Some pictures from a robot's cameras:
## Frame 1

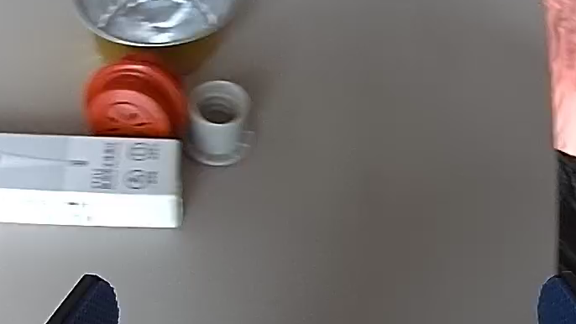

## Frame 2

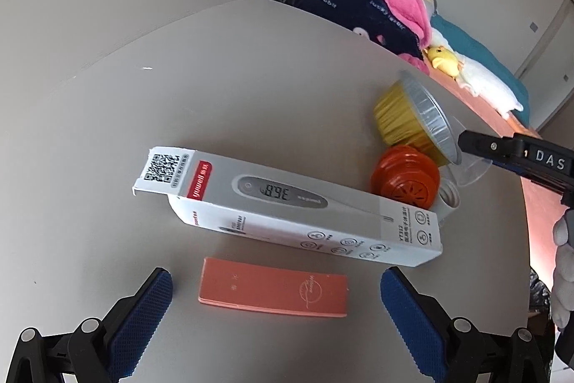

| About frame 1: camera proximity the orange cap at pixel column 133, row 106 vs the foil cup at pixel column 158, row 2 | The orange cap |
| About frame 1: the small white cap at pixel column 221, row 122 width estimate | 23mm |
